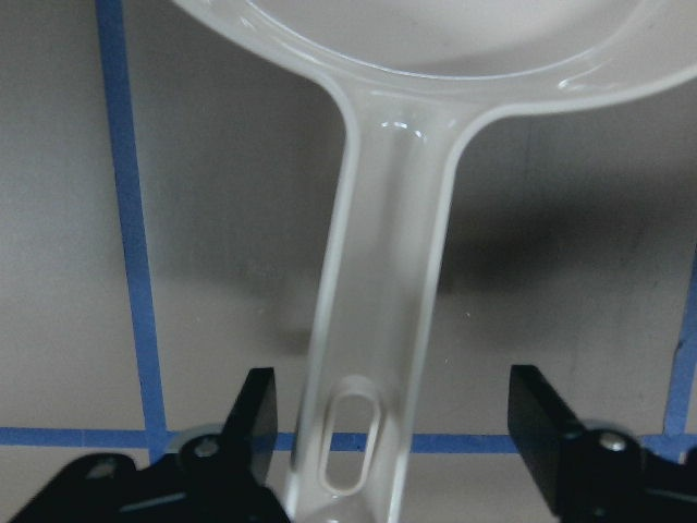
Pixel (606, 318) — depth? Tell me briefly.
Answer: Somewhere near 8.6 inches.
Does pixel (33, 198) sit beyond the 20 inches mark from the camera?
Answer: no
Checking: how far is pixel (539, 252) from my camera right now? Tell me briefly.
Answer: Roughly 8.3 inches.
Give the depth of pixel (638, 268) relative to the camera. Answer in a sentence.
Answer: I'd say 8.4 inches.
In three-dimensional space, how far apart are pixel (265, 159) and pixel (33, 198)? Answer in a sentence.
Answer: They're about 3.8 inches apart.
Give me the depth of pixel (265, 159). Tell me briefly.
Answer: Around 7.9 inches.
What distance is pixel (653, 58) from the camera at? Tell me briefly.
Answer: About 7.5 inches from the camera.
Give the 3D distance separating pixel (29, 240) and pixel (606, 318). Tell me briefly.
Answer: 9.6 inches
